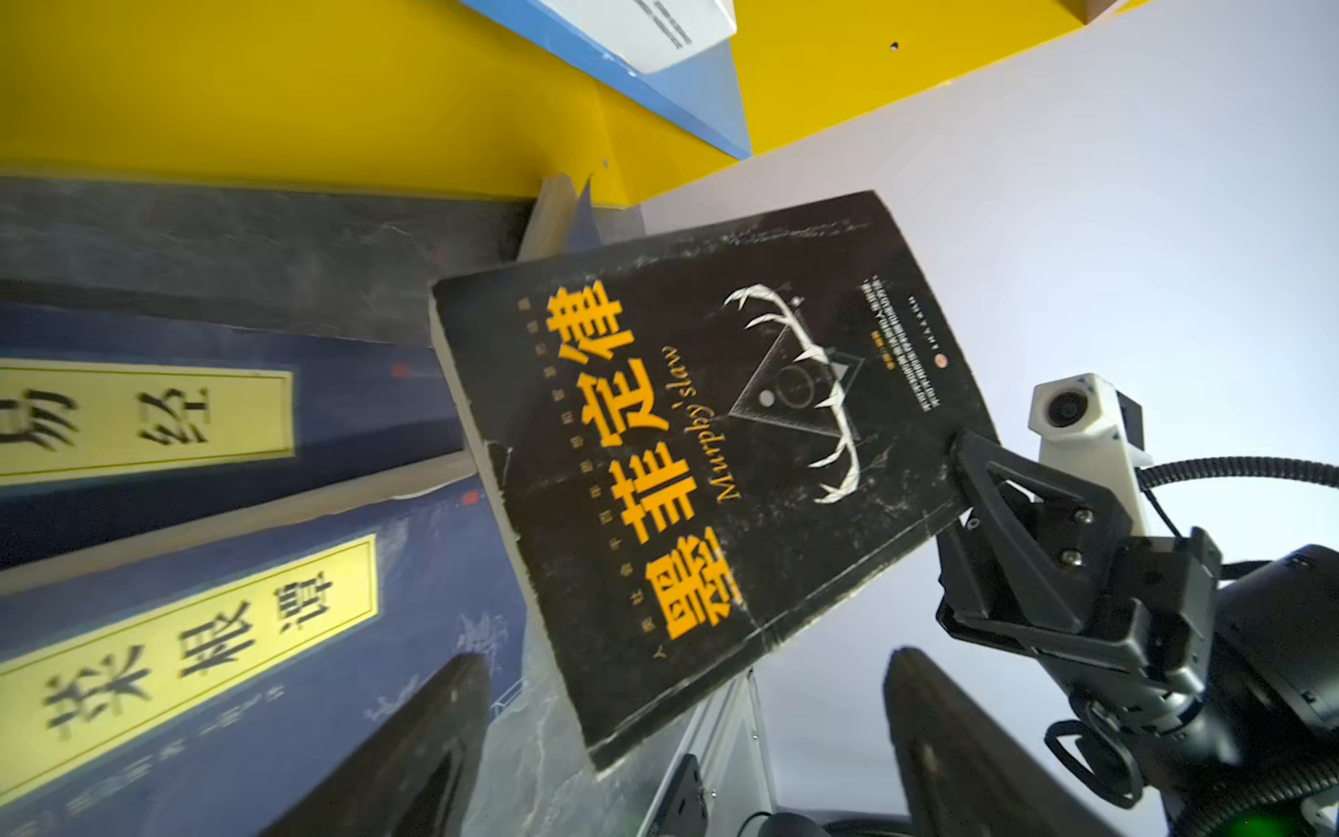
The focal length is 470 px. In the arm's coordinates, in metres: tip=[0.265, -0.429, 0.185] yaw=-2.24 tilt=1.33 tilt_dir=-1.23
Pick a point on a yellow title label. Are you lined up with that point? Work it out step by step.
Yellow title label: pixel (146, 687)
Where the gripper would land, going straight down: (258, 687)
Offset right in the picture ≈ -0.027 m
Offset up in the picture ≈ 0.000 m
Picture right, in the arm's axes = (cos(yaw), sin(yaw)) = (cos(-2.24), sin(-2.24)) = (-0.620, -0.784)
Picture up, in the arm's axes = (-sin(yaw), cos(yaw)) = (0.784, -0.620)
Move = offset right × picture right + offset up × picture up = -0.027 × (-0.620, -0.784) + 0.000 × (0.784, -0.620) = (0.017, 0.021) m
New position = tip + move = (0.265, -0.429) + (0.017, 0.021) = (0.282, -0.408) m
Length of the move = √(0.017² + 0.021²) = 0.027 m
Lined up (within 0.02 m)? 0.027 ≥ 0.02, so no
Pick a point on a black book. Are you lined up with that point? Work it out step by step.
Black book: pixel (718, 396)
Where the gripper would land, going straight down: (258, 687)
Offset right in the picture ≈ 0.044 m
Offset up in the picture ≈ 0.087 m
Picture right, in the arm's axes = (cos(yaw), sin(yaw)) = (cos(-2.24), sin(-2.24)) = (-0.620, -0.784)
Picture up, in the arm's axes = (-sin(yaw), cos(yaw)) = (0.784, -0.620)
Move = offset right × picture right + offset up × picture up = 0.044 × (-0.620, -0.784) + 0.087 × (0.784, -0.620) = (0.041, -0.088) m
New position = tip + move = (0.265, -0.429) + (0.041, -0.088) = (0.306, -0.517) m
Length of the move = √(0.041² + (-0.088)²) = 0.097 m
Lined up (within 0.02 m)? 0.097 ≥ 0.02, so no
